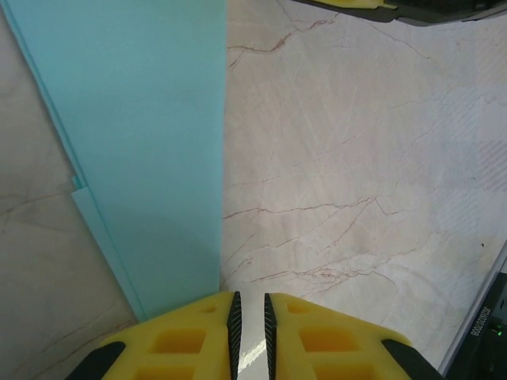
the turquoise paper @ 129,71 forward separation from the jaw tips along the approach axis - 0.9 cm
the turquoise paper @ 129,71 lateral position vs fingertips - Left by 2.9 cm
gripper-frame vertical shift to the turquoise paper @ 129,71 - Up by 6.6 cm
